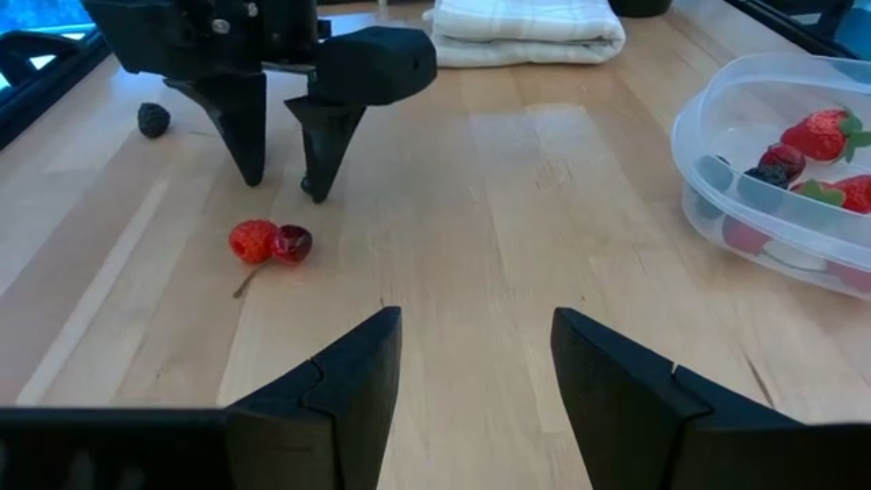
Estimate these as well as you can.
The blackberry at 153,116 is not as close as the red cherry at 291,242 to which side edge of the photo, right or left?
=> Right.
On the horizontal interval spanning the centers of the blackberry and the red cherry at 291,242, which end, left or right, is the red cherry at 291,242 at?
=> Right.
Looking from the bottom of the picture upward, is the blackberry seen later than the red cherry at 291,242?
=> Yes.
